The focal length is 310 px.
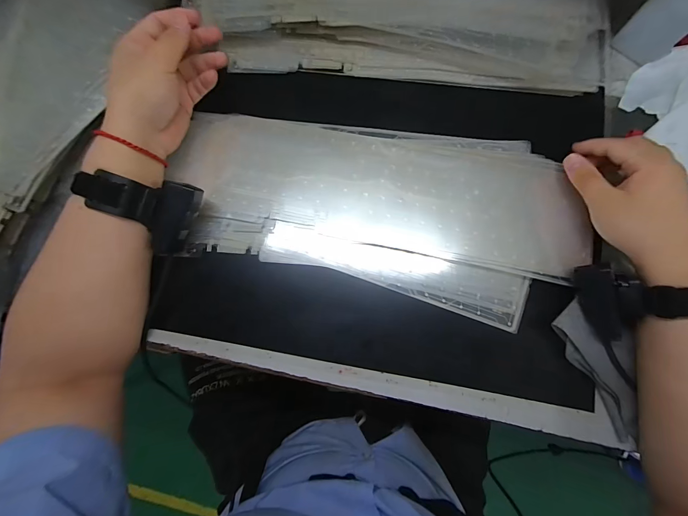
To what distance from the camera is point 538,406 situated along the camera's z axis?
310 mm

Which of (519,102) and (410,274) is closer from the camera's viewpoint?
(410,274)

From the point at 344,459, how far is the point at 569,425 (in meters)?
0.269

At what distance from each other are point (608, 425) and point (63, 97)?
646 millimetres

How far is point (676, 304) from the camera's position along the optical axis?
25.4 centimetres

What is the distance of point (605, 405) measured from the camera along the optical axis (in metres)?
0.305

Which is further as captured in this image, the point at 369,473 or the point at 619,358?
the point at 369,473

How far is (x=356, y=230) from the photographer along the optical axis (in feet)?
1.098

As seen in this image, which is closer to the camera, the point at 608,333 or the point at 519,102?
the point at 608,333

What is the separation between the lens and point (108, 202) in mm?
277

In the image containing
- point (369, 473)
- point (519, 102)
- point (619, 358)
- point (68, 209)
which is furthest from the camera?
point (519, 102)

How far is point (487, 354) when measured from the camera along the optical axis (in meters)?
0.323

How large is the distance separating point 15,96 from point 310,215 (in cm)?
32.3

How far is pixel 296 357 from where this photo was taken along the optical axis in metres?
0.325

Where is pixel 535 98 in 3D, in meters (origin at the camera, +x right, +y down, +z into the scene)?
(0.302, -0.252, 0.489)

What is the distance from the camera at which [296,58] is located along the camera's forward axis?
372 millimetres

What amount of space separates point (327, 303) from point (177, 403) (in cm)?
49.2

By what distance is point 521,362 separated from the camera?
31.5cm

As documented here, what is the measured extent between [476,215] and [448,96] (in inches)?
12.67

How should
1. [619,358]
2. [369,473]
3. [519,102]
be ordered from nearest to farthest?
1. [619,358]
2. [369,473]
3. [519,102]

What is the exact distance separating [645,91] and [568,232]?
205 mm

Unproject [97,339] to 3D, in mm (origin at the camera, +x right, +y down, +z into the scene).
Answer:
(-235, 77, 294)

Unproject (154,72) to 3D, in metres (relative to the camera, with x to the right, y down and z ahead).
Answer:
(-0.167, -0.163, 0.272)
